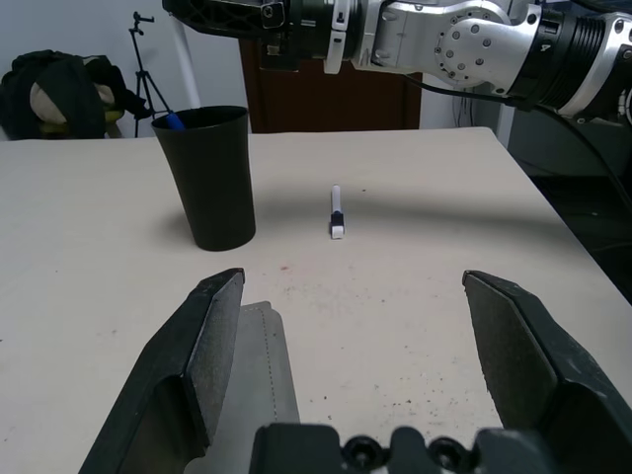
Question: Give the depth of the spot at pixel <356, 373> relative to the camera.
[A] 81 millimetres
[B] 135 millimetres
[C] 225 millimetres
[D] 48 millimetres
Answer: [C]

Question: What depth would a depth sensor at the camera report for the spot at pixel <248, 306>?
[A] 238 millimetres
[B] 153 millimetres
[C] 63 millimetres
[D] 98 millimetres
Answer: [A]

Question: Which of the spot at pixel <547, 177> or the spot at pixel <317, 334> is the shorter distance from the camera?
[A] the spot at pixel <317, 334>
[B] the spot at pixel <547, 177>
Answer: [A]

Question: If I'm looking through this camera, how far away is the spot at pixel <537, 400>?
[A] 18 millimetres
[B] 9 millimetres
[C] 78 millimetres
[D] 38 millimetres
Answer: [C]

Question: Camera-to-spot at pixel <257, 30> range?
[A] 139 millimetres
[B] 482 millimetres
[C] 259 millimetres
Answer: [C]

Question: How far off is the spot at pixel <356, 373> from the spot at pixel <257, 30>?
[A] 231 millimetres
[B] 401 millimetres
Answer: [A]

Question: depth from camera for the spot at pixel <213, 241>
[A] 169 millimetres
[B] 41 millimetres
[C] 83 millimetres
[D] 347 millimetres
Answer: [D]

